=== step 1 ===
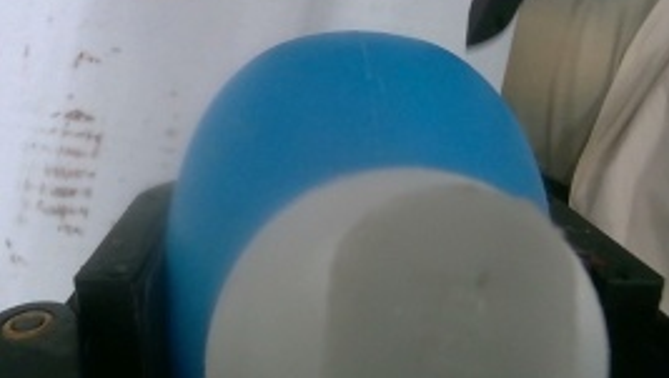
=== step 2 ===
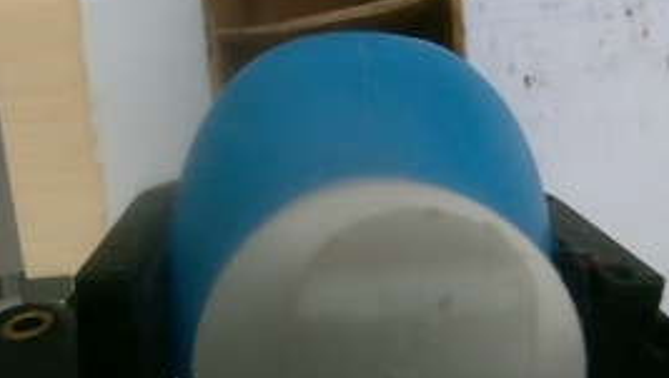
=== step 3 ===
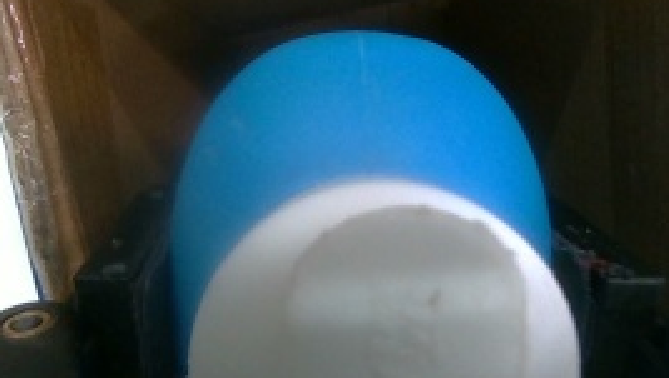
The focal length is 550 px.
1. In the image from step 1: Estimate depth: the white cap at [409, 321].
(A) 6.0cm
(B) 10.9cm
A
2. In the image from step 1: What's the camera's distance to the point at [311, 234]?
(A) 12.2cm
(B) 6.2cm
B
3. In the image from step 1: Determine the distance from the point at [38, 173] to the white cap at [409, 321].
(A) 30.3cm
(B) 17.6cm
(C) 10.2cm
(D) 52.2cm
A
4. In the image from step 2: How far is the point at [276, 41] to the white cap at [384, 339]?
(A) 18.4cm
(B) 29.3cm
A
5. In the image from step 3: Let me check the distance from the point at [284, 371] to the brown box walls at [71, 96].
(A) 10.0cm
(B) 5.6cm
B
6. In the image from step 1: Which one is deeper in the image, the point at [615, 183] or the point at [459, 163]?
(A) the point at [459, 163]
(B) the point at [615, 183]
B
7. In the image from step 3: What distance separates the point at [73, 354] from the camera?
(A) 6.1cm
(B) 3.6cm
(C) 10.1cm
A
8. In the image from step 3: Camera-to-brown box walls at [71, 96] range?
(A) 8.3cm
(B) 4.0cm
A
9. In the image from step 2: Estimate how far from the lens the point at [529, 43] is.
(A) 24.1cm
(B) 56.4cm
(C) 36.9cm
C
